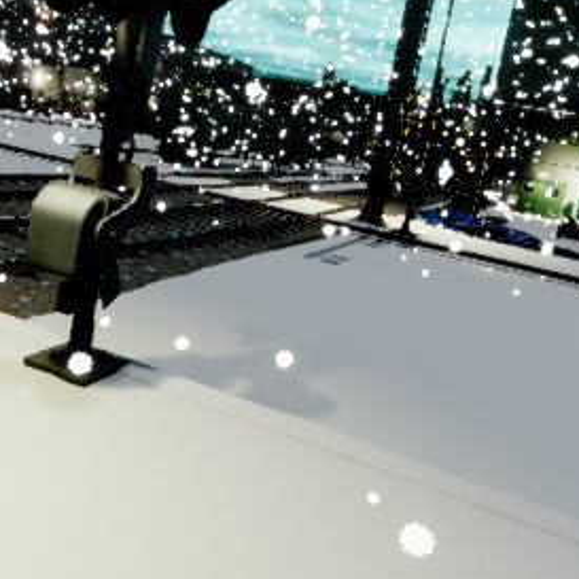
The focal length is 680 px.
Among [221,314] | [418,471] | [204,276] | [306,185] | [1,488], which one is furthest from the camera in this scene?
[306,185]

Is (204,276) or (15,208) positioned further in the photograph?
(15,208)

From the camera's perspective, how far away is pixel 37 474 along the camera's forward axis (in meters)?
4.44

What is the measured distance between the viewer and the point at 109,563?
12.5 ft

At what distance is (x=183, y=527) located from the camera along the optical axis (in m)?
4.26

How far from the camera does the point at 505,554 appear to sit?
4.81 meters

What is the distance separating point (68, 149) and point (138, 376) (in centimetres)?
2478

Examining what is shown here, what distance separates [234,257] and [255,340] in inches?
206

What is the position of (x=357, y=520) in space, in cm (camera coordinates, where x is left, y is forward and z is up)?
(-43, 478, -153)

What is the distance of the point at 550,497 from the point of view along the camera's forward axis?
643 cm

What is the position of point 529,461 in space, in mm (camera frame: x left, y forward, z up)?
(-2330, 7118, -1660)

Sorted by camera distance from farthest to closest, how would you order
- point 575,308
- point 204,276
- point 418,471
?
point 575,308
point 204,276
point 418,471

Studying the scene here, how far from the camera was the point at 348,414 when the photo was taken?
7266 mm

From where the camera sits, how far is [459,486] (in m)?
5.54

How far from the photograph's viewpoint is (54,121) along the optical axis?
167ft

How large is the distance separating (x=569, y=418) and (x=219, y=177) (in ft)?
73.4

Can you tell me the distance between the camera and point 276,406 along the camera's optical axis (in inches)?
279

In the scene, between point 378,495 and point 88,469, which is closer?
point 88,469

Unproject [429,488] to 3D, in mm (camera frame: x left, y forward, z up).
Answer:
(-1040, 5460, -1497)

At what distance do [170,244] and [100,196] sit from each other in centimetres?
760

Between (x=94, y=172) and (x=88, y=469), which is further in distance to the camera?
(x=94, y=172)

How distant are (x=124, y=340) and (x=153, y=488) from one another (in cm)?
362

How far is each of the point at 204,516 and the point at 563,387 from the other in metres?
6.92
